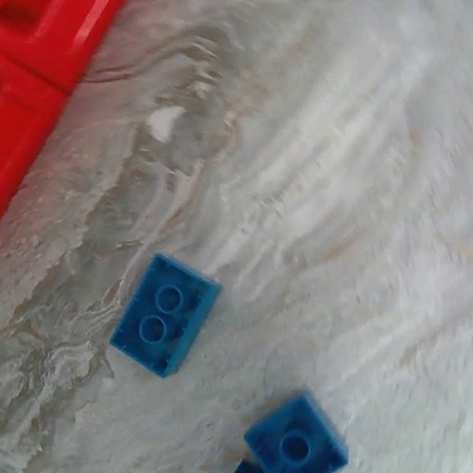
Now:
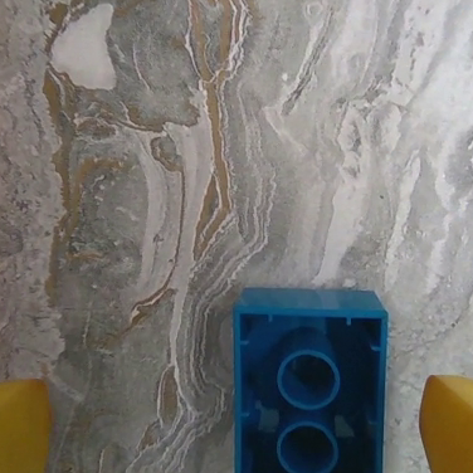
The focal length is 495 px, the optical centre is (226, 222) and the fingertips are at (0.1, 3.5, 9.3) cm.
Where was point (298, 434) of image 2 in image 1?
[152, 321]
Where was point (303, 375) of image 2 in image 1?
[169, 298]
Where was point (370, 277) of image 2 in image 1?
[226, 281]
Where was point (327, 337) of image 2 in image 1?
[183, 281]
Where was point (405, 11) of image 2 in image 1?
[299, 174]
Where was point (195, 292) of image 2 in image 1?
[150, 249]
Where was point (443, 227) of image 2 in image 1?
[269, 275]
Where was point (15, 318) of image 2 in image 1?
[66, 221]
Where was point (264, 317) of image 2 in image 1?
[166, 263]
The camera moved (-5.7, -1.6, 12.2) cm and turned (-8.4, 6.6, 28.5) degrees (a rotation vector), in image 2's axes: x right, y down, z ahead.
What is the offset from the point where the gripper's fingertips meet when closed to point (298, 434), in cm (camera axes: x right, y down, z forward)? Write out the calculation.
Match in image 1: (152, 321)
Lens distortion: small
Corrected for the turn = (152, 321) rotated by (8.4, -6.6, -28.5) degrees = (136, 288)
Shift in x = 136 - 298 = -162 px
Pixels from centre = 136 - 226 = -90 px
Depth = (focal length * move right - pixels from centre * move ahead) / shift = (495 * (-5.7) - (-90) * 12.2) / (-162) = (-2821.5 - (-1098)) / (-162) = -1723.5 / (-162) = 10.6 cm
Right of the camera = (x - centre x) * depth / focal length = (298 - 226) * 10.6 / 495 = 1.5 cm
Down from the camera = (y - centre y) * depth / focal length = (434 - 222) * 10.6 / 495 = 4.5 cm
Offset = (right, down, depth) - fingertips = (1.5, 4.5, 10.6) - (0.1, 3.5, 9.3) = (1.4, 1.0, 1.3) cm
Between the fingers? maybe
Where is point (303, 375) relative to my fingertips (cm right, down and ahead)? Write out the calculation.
Match in image 1: (169, 298)
Lens distortion: small
Corrected for the turn = (169, 298) rotated by (8.4, -6.6, -28.5) degrees = (140, 260)
Shift in x = 140 - 303 = -163 px
Pixels from centre = 140 - 226 = -86 px
Depth = (focal length * move right - pixels from centre * move ahead) / shift = (495 * (-5.7) - (-86) * 12.2) / (-163) = (-2821.5 - (-1049.2)) / (-163) = -1772.3 / (-163) = 10.9 cm
Right of the camera = (x - centre x) * depth / focal length = (303 - 226) * 10.9 / 495 = 1.7 cm
Down from the camera = (y - centre y) * depth / focal length = (375 - 222) * 10.9 / 495 = 3.4 cm
Offset = (right, down, depth) - fingertips = (1.7, 3.4, 10.9) - (0.1, 3.5, 9.3) = (1.6, -0.1, 1.6) cm
Between the fingers? no
